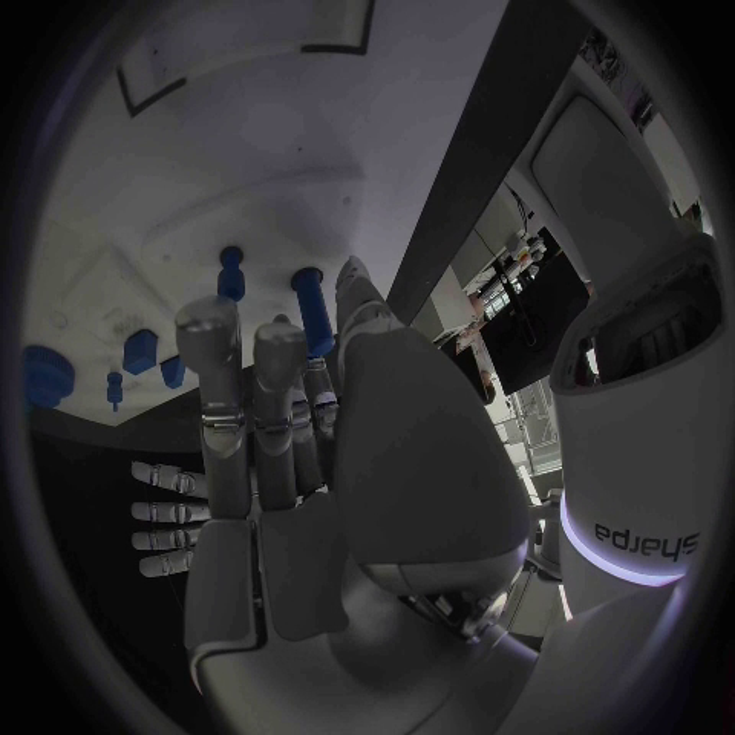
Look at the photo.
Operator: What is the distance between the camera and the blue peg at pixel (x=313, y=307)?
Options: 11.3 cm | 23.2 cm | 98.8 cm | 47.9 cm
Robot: 11.3 cm
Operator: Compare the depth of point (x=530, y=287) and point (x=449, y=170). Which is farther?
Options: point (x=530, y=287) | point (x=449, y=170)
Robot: point (x=530, y=287)
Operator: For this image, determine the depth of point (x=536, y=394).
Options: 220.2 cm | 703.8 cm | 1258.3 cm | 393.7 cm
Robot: 220.2 cm
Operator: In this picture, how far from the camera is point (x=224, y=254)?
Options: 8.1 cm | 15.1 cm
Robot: 8.1 cm
